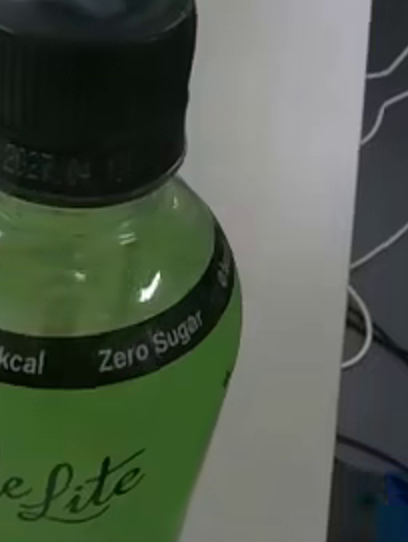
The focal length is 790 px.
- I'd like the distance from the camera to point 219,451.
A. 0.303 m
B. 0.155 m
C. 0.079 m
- A
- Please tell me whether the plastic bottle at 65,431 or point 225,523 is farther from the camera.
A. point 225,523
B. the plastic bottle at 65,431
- A
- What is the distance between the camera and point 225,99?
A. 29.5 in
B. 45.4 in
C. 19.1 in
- C
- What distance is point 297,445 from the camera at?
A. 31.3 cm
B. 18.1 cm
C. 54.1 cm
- A
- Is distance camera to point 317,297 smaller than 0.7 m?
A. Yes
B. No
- A
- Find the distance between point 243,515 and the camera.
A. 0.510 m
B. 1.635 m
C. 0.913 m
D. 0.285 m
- D
